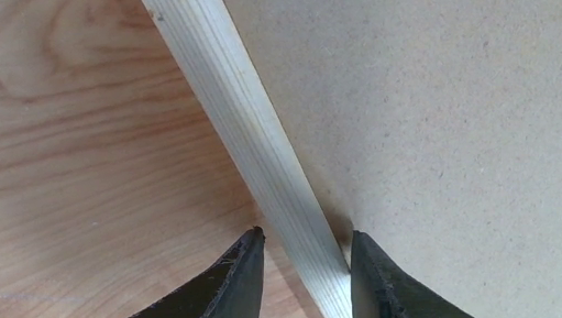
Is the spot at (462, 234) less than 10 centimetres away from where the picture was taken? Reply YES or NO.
NO
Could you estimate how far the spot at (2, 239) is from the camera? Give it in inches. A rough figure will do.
5 inches
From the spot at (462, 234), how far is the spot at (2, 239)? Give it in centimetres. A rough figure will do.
15 centimetres
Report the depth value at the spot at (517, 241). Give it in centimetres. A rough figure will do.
19 centimetres
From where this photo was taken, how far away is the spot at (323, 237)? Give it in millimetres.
155 millimetres
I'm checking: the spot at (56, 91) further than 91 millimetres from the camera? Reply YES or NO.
YES
